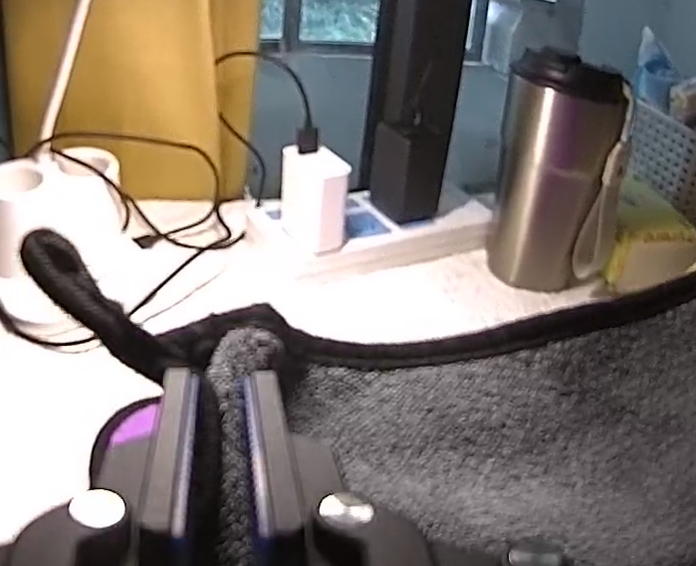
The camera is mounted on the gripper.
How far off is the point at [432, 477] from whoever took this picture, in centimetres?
13.6 cm
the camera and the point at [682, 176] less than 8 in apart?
no
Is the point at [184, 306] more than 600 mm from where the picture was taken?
no
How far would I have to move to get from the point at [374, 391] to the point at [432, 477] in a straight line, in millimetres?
27 mm
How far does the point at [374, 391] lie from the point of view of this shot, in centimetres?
15.0 cm
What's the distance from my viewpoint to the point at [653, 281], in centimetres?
45.3 cm
